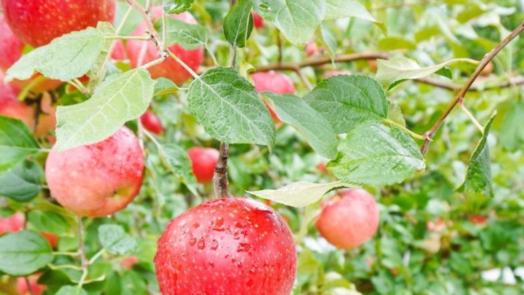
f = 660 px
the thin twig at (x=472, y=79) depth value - 0.347 metres
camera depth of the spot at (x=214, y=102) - 0.348 metres
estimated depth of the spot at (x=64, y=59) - 0.362 metres
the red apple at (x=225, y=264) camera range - 0.409 metres
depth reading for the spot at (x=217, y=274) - 0.412 metres
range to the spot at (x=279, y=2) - 0.356 metres
